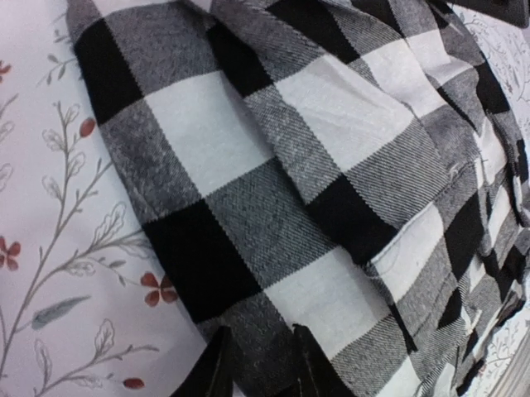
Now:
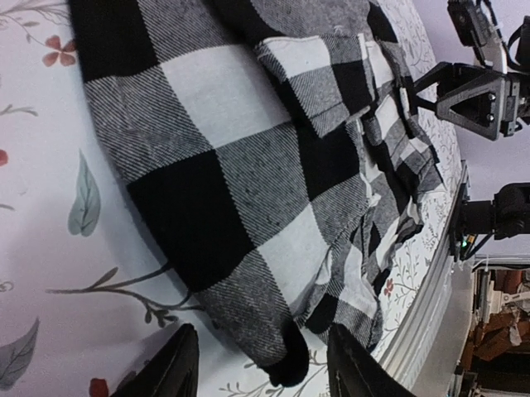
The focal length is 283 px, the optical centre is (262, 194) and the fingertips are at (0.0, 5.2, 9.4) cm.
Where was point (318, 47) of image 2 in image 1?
[431, 222]
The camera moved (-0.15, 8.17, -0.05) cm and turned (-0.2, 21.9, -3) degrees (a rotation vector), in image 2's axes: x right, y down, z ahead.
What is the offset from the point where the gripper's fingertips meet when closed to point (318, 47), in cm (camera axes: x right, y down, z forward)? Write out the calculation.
Same point in image 1: (431, 222)
Lens distortion: too large to triangulate
Depth ≈ 11.1 cm
Right of the camera ≈ 2.5 cm
Down from the camera ≈ -6.5 cm
Offset = (right, down, depth) - fingertips = (2.5, -6.5, 11.1) - (0.0, 5.2, 9.4) = (2.5, -11.7, 1.7) cm
Is that point where the fingertips would close? no
